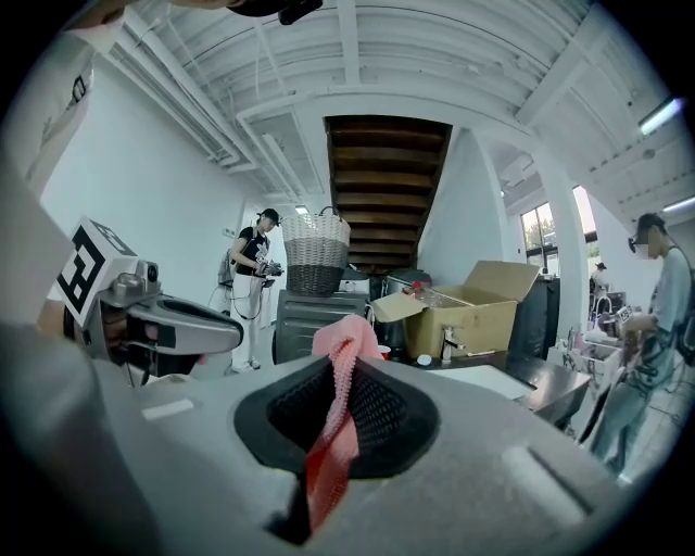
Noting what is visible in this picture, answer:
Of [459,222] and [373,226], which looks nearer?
[459,222]

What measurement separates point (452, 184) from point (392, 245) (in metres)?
1.267

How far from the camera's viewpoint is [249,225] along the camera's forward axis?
2.289 metres

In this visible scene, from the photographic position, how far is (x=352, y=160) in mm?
1565

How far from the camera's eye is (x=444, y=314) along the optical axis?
69.9 cm

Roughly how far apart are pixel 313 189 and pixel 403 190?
1.449 meters

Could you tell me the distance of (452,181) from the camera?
1.471 meters

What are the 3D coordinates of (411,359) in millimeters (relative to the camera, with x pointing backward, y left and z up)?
(-683, -309, -394)

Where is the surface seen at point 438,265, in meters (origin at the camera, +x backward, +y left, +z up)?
(-1.896, -1.174, 0.121)

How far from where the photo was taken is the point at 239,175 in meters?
1.880

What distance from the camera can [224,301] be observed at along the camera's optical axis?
1827 millimetres

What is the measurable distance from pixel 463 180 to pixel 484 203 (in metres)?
0.417

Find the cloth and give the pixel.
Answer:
[346,335]

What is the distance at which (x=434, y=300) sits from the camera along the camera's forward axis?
99.6 cm

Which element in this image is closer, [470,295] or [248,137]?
[470,295]

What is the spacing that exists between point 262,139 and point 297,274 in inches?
64.89

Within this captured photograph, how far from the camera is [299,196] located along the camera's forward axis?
258.8cm

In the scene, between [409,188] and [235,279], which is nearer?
[235,279]
